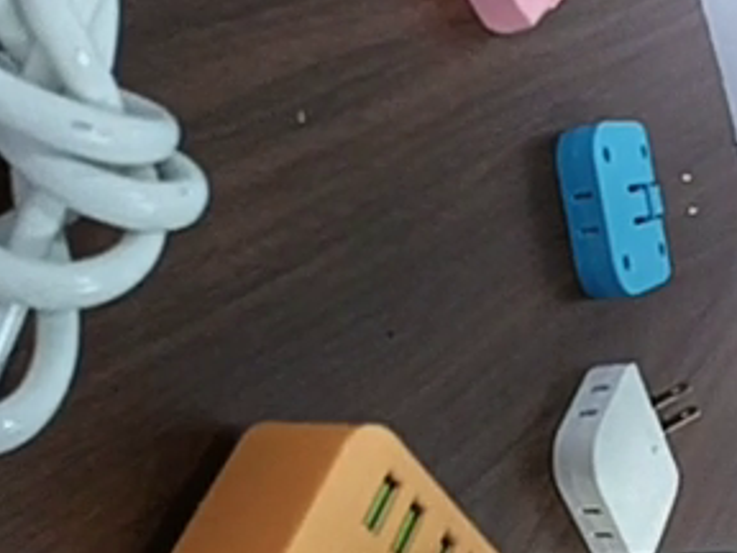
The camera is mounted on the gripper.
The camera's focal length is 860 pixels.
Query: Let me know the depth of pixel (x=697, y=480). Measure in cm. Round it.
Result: around 38 cm
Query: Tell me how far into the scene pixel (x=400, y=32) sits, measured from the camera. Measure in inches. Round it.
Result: around 10 in
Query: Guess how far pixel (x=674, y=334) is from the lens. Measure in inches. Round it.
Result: around 15 in
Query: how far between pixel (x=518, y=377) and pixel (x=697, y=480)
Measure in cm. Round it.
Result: around 16 cm
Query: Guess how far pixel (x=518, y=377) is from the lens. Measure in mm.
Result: around 270 mm
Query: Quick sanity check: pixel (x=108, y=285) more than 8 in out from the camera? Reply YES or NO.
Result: NO
